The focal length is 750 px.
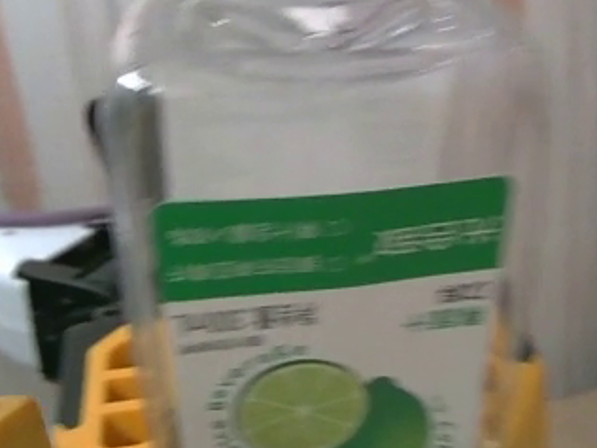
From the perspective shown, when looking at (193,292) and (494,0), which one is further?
(494,0)

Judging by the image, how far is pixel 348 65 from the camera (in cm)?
9.7

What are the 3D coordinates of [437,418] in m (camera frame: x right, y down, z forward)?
(0.024, 0.033, 0.128)

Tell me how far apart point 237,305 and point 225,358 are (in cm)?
1.0

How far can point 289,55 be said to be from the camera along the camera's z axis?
9.9cm

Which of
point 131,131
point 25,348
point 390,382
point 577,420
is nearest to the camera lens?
point 131,131

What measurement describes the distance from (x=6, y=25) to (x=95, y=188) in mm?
176

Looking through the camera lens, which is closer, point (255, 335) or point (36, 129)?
point (255, 335)

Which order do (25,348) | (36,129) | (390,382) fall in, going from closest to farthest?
(390,382)
(25,348)
(36,129)

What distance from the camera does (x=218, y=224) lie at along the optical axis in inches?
4.15

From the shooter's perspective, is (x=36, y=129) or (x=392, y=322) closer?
(x=392, y=322)

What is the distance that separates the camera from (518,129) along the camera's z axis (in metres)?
0.102

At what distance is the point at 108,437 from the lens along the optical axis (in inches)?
6.80

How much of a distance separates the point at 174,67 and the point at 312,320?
4.3 centimetres

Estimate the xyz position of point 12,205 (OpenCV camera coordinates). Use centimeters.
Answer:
(-28.1, -2.0, 76.6)

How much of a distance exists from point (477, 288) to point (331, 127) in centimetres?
3.6

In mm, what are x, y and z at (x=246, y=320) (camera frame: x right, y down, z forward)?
(-8, 14, 115)

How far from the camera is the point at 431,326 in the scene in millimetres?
117

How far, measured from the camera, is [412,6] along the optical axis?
0.350ft

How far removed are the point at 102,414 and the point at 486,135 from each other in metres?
0.115

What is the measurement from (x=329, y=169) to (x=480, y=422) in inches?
2.31

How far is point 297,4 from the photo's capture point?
0.108 metres

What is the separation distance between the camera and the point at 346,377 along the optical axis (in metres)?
0.121
